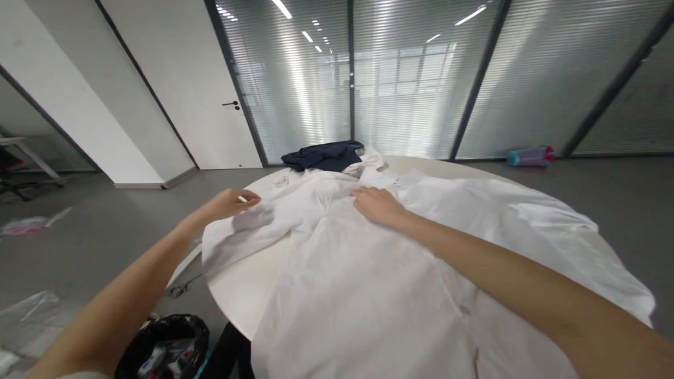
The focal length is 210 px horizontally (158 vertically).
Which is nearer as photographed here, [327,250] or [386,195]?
[327,250]

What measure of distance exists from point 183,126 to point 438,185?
2677mm

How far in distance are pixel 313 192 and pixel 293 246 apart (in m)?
0.169

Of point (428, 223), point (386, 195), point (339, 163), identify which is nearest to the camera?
point (428, 223)

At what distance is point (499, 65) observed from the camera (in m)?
1.815

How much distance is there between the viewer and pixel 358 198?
0.442 meters

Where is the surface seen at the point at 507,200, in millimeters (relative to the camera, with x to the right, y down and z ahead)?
(376, 32, 492)

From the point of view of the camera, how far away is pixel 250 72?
1763mm

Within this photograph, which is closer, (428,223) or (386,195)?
(428,223)

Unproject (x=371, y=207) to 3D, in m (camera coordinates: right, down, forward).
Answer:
(0.069, 0.048, 0.421)

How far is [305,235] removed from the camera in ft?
1.381

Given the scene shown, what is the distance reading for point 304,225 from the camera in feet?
1.401

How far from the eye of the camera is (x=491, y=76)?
6.042 feet

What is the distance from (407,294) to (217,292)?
287 mm

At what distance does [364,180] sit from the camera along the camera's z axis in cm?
59.0

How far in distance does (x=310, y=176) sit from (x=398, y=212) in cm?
26.7

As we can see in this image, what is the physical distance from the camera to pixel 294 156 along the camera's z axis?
65.8 centimetres

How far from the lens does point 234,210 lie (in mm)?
387

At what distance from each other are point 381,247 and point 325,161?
323mm

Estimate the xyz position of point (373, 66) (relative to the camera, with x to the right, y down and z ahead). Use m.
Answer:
(1.035, -4.693, 5.754)

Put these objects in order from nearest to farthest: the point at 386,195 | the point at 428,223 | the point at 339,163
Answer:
the point at 428,223
the point at 386,195
the point at 339,163

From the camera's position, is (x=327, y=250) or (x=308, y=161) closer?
(x=327, y=250)

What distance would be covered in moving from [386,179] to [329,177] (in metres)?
0.175
